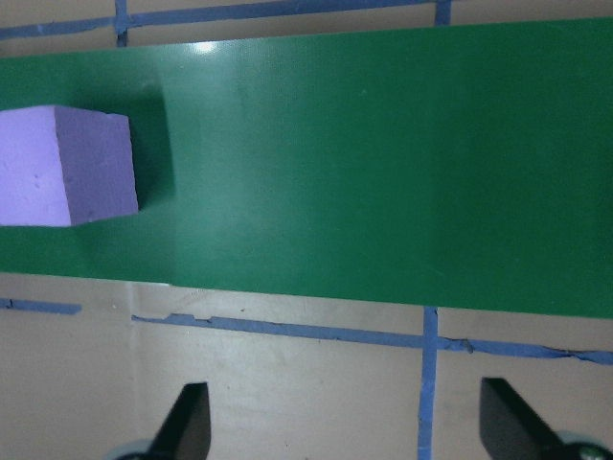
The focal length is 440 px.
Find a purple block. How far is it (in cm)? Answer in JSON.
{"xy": [67, 172], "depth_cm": 24.0}
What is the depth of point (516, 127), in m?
0.231
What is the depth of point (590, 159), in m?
0.226
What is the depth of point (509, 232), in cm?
24.0
